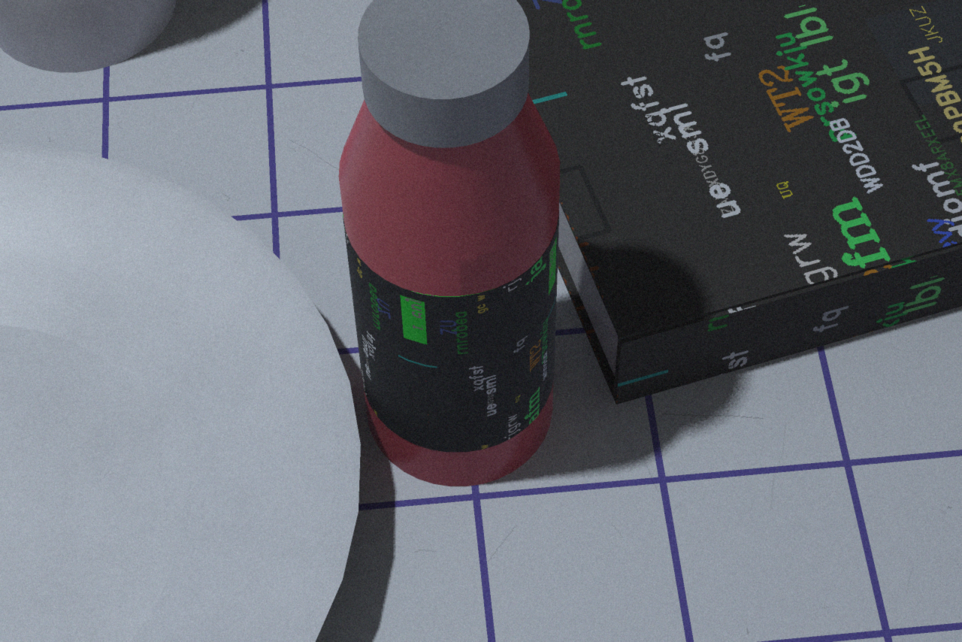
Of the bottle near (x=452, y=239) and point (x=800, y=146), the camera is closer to the bottle near (x=452, y=239).
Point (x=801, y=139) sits 45 cm from the camera.
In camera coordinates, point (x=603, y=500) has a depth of 43 cm.
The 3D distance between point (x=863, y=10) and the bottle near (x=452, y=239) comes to 16 cm.
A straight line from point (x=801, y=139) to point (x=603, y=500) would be 10 cm long.
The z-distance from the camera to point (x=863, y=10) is 47 cm.
